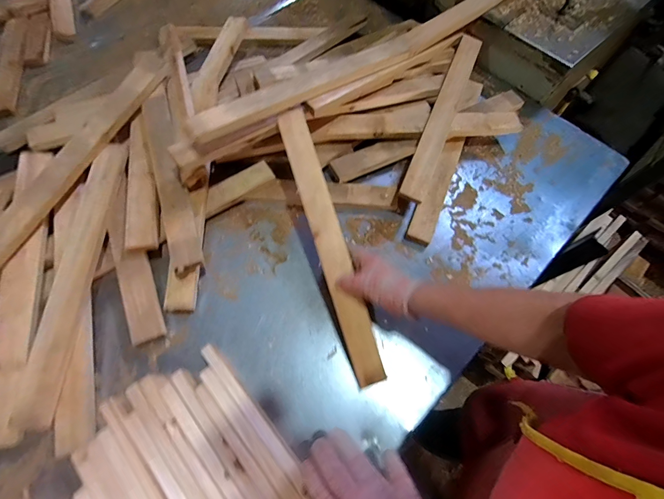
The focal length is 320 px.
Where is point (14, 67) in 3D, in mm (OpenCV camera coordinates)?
(-833, -476, 840)

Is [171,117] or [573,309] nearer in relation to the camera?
[573,309]

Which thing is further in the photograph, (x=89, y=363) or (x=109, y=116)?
(x=109, y=116)

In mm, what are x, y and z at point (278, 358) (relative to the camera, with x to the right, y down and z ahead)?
(-94, 192, 564)

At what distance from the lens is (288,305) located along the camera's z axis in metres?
0.607

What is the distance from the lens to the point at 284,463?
18.04 inches

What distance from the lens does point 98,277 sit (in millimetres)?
594

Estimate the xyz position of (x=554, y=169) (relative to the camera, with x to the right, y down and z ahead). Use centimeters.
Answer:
(54.0, -19.5, 77.7)

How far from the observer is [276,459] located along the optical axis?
45.9 cm

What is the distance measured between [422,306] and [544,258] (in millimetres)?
383

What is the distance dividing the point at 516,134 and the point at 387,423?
2.363 ft

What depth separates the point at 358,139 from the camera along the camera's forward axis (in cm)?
70.4

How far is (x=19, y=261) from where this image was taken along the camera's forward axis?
0.552 meters

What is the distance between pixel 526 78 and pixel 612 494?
0.975 metres

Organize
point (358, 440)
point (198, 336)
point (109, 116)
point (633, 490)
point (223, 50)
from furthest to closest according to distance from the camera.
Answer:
point (223, 50)
point (109, 116)
point (198, 336)
point (358, 440)
point (633, 490)

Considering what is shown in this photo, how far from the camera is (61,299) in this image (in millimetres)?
532

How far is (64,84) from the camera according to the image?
0.854 m

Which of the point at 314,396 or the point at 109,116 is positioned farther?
the point at 109,116

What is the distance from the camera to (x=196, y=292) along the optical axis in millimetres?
595

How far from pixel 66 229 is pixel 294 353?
47.4 cm

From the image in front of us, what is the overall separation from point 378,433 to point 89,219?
2.082 feet

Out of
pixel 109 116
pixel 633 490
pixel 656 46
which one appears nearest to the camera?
pixel 633 490

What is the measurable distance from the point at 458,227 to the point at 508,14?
0.609 meters
